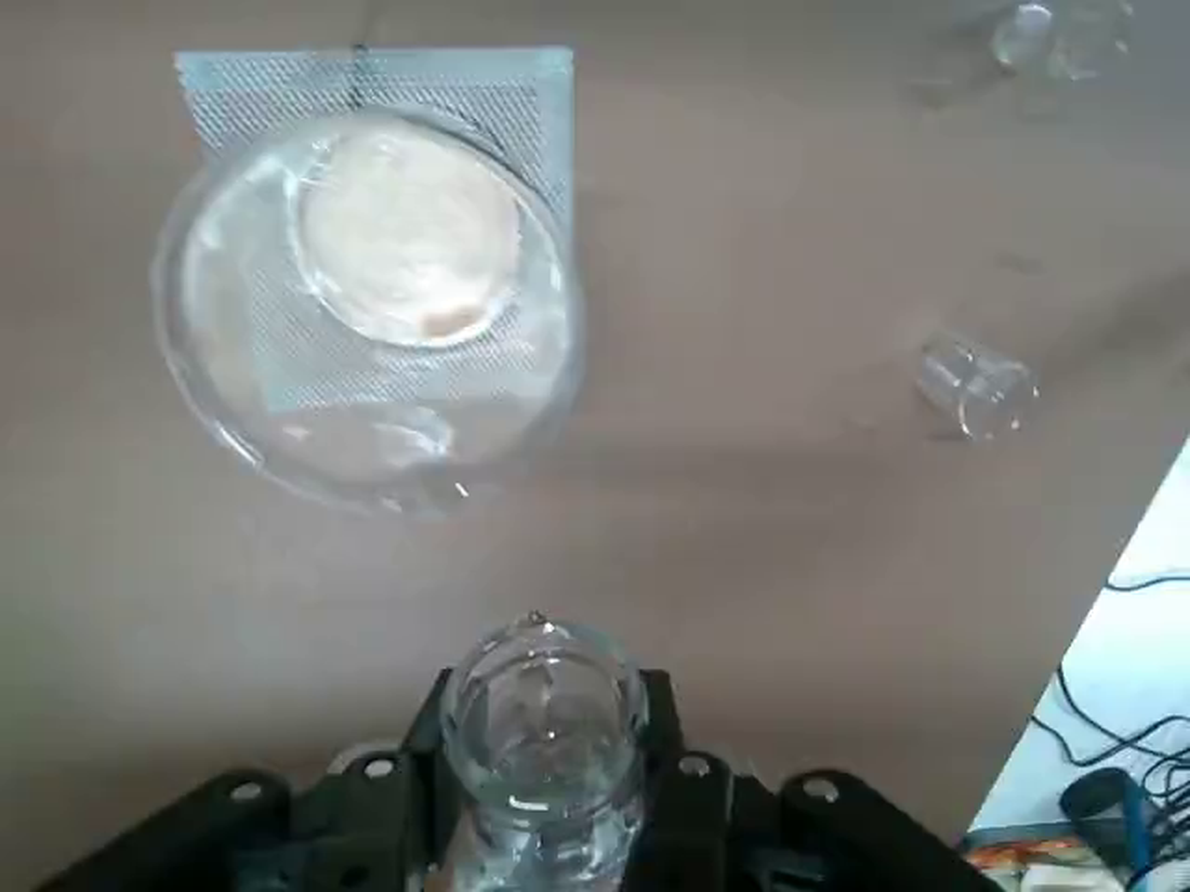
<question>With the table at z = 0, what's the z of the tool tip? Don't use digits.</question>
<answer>two hundred ninety-six millimetres</answer>
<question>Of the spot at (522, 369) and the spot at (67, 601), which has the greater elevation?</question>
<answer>the spot at (522, 369)</answer>
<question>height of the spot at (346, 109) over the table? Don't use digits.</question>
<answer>one hundred thirty-three millimetres</answer>
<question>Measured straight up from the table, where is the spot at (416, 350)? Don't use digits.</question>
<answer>one hundred thirty-three millimetres</answer>
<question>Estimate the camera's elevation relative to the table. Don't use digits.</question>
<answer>four hundred five millimetres</answer>
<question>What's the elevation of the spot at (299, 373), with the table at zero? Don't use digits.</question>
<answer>one hundred thirty-two millimetres</answer>
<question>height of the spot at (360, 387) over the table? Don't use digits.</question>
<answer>one hundred thirty-two millimetres</answer>
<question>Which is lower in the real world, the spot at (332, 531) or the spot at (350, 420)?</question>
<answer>the spot at (332, 531)</answer>
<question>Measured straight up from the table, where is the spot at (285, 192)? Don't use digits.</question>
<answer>one hundred thirty-five millimetres</answer>
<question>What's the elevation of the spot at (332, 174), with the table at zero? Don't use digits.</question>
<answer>one hundred thirty-five millimetres</answer>
